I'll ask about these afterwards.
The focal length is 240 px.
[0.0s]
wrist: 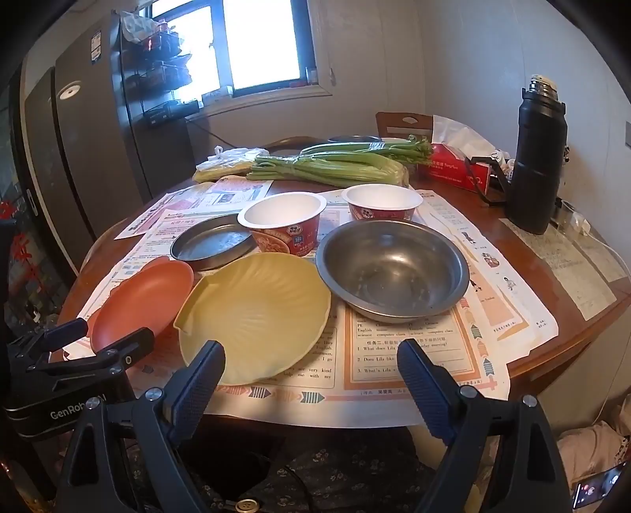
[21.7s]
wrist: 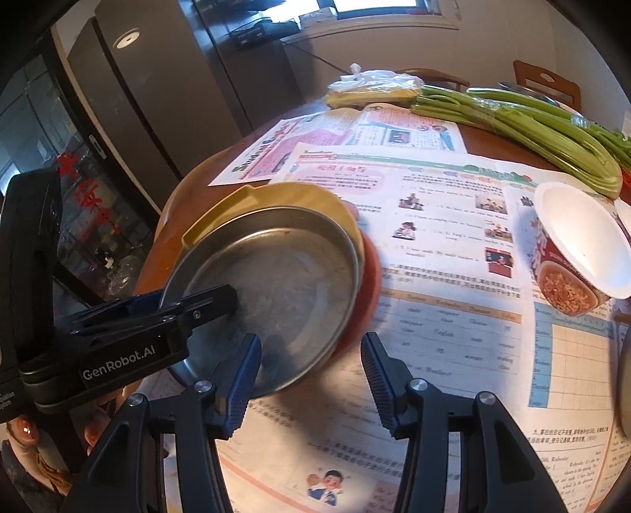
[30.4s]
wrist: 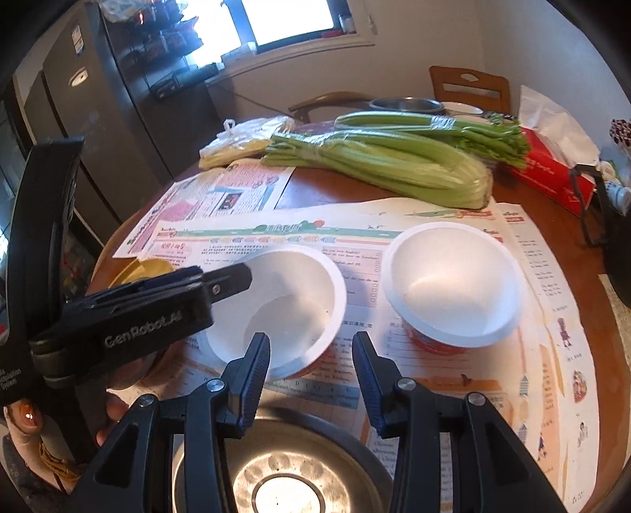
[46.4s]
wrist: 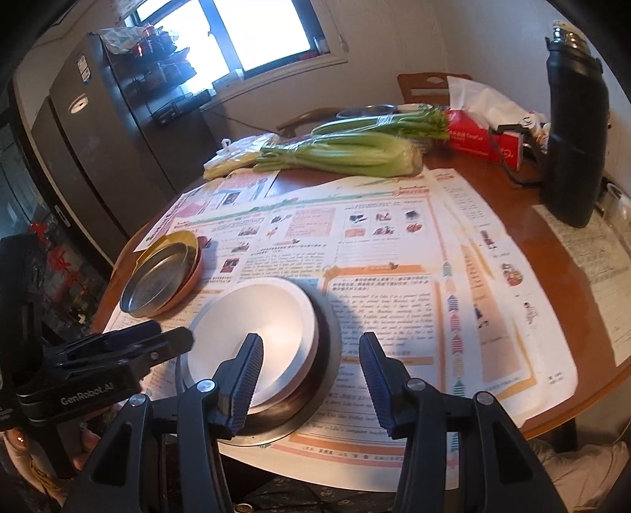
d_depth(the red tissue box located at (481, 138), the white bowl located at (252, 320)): 107 mm
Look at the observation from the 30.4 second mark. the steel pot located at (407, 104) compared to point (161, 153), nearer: The steel pot located at (407, 104)
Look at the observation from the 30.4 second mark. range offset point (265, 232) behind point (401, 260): 126 mm
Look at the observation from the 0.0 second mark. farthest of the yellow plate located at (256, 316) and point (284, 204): Point (284, 204)
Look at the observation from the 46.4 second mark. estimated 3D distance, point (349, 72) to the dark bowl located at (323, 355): 1459 mm
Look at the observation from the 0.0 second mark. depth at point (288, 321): 214 mm
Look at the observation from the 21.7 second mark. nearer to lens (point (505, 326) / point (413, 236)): Point (505, 326)
